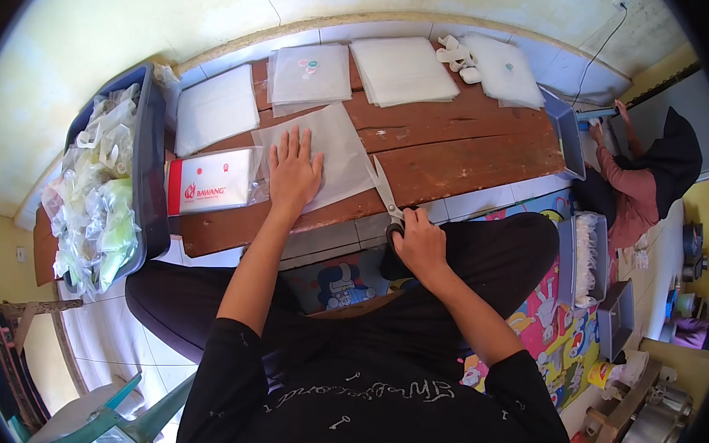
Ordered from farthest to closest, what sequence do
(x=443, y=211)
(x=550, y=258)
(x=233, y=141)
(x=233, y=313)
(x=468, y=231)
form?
1. (x=443, y=211)
2. (x=468, y=231)
3. (x=233, y=141)
4. (x=550, y=258)
5. (x=233, y=313)

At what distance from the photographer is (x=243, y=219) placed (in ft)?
1.53

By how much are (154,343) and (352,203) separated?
0.93 m

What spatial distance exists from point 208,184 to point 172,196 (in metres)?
0.10

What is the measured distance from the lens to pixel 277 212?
1.348 ft

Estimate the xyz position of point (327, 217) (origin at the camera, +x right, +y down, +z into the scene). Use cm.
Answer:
(-5.1, -0.7, 47.4)

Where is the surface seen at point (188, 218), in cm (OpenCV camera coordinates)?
(-34.6, -1.1, 45.2)

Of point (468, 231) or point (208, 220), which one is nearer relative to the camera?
point (208, 220)

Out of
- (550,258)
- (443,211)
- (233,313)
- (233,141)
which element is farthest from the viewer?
(443,211)

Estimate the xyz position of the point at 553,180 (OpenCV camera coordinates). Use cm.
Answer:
(85.8, -18.8, 84.5)

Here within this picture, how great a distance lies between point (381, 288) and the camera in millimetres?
741

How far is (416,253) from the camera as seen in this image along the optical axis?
40.8 cm

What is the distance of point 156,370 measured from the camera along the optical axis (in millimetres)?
659

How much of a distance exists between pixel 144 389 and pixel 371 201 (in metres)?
1.25

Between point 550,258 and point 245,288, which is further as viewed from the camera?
point 550,258

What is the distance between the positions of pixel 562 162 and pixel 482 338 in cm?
55.1

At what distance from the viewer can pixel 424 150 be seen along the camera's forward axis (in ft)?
1.64

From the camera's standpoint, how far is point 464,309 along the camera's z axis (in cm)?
36.8

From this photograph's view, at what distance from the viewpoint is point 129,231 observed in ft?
0.97

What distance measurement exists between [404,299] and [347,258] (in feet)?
0.89

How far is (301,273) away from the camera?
29.21 inches

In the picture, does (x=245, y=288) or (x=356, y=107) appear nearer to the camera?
(x=245, y=288)

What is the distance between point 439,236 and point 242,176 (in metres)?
0.38
